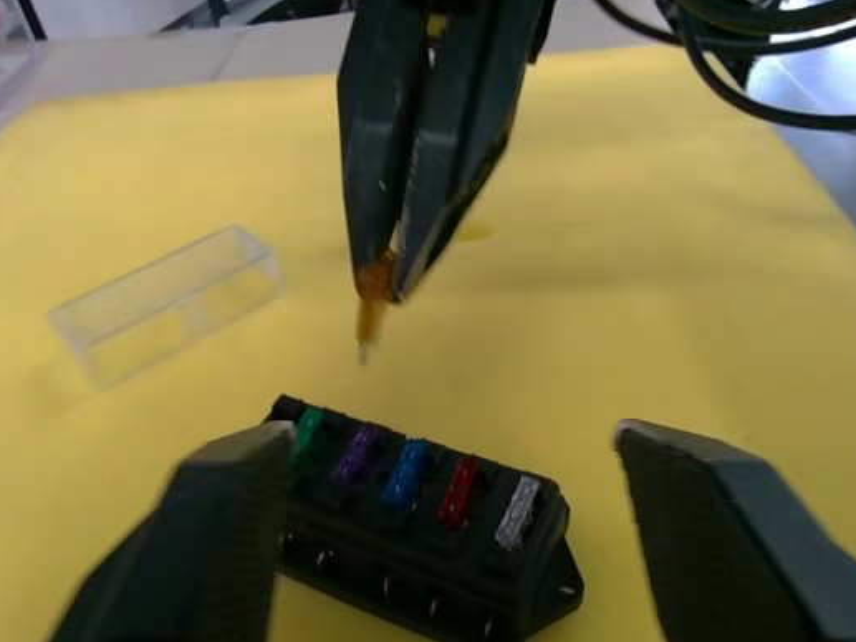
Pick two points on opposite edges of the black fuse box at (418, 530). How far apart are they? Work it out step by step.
Physical size ≈ 4.8 cm
Endpoints: (389, 620), (445, 447)
Size in pixels = √((445 − 389)² + (620 − 447)²) = 182 px
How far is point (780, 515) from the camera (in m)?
0.065
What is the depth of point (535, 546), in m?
0.153
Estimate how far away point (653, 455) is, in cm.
8.5
